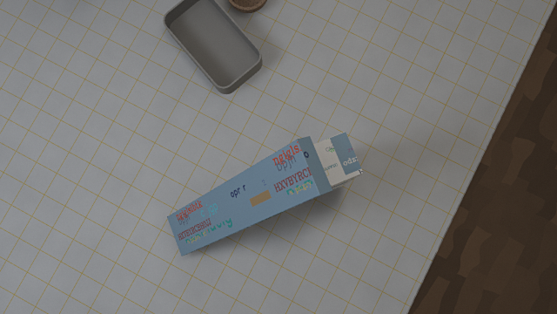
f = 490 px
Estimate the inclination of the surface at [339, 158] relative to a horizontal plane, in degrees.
~0 deg
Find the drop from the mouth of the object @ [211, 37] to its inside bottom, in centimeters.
~2.6 centimeters
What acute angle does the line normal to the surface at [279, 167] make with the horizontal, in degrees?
~42 deg
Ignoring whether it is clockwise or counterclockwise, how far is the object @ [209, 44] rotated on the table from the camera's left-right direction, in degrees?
~50 deg
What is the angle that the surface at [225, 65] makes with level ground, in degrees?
~0 deg
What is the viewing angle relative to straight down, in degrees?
~8 deg
